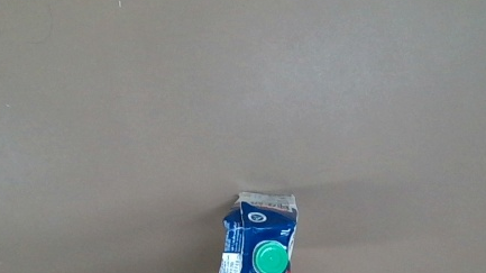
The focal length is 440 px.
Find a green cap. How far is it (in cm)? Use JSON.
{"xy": [269, 254], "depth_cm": 39.4}
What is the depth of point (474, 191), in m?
0.578
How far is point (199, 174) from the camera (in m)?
0.589
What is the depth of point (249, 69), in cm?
56.4
